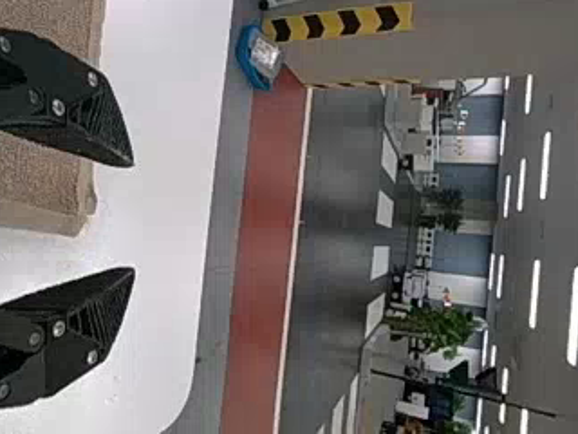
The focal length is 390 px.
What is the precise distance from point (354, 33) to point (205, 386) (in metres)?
1.97

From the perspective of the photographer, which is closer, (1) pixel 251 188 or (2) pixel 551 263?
(1) pixel 251 188

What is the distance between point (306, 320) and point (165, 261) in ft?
10.66

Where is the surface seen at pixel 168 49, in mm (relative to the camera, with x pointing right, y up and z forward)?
(-101, 140, 322)

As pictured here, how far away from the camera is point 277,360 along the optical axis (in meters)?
2.91

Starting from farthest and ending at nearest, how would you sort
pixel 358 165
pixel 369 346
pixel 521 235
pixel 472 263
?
pixel 472 263, pixel 521 235, pixel 369 346, pixel 358 165

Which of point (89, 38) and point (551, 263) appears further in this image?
point (551, 263)

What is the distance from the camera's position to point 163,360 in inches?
13.73

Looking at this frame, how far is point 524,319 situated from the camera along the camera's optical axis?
8.08m

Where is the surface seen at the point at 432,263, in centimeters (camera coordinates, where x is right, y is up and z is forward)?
(520.7, -167.8, 1451.4)

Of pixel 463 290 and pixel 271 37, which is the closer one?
pixel 271 37

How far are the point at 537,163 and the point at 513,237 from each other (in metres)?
2.25

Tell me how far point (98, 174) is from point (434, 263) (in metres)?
15.32

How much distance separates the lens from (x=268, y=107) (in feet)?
7.86

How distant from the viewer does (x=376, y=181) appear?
616.8cm

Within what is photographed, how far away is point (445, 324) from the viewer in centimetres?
845.5

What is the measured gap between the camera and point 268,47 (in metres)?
2.01

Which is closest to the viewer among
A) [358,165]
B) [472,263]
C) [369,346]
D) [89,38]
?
[89,38]

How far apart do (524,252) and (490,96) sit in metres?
6.94

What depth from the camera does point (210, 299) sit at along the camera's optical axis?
6.440 feet

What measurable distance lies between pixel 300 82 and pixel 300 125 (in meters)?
0.31

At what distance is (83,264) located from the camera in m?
0.26

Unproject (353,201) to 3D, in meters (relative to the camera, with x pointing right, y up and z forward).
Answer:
(0.767, 0.186, 4.786)
